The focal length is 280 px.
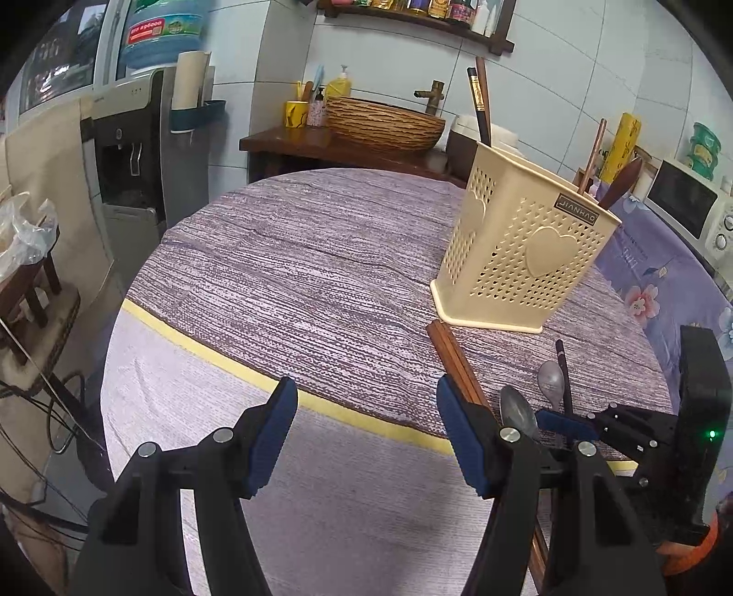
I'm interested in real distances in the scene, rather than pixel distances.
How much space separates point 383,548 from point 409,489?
4.1cm

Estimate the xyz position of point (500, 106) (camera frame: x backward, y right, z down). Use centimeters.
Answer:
(-83.2, 54.0, -81.8)

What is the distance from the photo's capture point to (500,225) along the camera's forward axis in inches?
7.07

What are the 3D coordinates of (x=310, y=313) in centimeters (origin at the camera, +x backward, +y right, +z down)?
(-22.5, -4.6, 0.5)

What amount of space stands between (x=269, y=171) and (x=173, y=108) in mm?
369

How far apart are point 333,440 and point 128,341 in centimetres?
18.0

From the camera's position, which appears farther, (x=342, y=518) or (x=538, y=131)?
(x=538, y=131)

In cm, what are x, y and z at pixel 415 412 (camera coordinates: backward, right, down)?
(-18.2, 3.3, 7.2)

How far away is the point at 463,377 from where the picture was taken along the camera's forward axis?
0.203m

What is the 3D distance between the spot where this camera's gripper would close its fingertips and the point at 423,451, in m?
0.074

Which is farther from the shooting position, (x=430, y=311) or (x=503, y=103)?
(x=503, y=103)

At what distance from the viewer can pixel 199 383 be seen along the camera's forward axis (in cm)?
16.1

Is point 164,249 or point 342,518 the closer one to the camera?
point 342,518

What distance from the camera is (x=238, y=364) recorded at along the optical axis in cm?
18.0

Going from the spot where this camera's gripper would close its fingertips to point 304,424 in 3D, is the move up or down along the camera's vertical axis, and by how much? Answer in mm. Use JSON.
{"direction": "down", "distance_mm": 38}

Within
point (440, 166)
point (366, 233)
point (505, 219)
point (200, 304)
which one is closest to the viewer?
point (505, 219)

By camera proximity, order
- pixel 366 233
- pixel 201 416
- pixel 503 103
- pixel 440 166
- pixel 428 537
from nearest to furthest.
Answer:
pixel 428 537, pixel 201 416, pixel 366 233, pixel 440 166, pixel 503 103

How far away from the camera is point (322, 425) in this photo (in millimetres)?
163

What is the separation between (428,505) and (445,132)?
1181mm

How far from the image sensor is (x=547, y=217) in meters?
0.171

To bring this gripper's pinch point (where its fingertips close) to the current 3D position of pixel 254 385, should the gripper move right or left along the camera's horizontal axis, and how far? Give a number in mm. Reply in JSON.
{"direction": "left", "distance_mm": 74}

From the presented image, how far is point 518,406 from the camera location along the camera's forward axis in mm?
175

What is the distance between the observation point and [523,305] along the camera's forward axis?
0.241m

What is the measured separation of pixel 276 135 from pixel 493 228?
812 mm

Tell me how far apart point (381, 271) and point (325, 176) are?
0.286 metres

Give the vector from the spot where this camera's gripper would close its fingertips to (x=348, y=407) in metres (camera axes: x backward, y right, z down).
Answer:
(-0.046, -0.012, 0.031)

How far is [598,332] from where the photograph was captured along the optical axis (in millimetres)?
300
